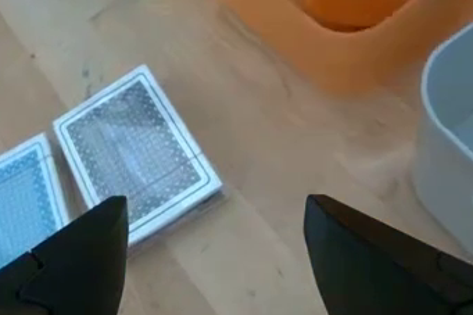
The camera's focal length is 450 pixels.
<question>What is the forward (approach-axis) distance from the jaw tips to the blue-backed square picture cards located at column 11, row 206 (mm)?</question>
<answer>Approx. 124 millimetres</answer>
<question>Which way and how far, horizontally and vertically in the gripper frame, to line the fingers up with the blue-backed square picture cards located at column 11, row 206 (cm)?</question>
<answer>Left 10.0 centimetres and down 6.8 centimetres</answer>
